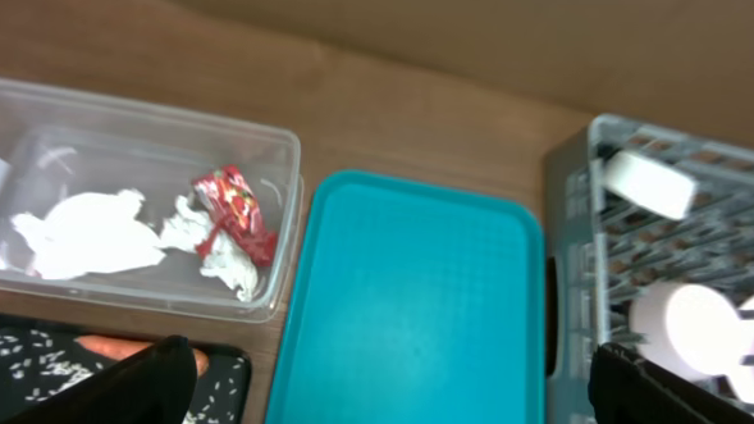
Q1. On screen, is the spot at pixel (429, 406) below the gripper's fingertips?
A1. Yes.

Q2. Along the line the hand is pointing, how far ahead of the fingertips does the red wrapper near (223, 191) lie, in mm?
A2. I'd say 369 millimeters.

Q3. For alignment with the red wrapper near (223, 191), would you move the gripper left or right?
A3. left

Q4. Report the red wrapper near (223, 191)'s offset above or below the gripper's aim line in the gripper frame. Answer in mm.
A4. Move 118 millimeters down.

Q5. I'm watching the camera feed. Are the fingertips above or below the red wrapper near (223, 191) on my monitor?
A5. In the picture, the fingertips are below the red wrapper near (223, 191).

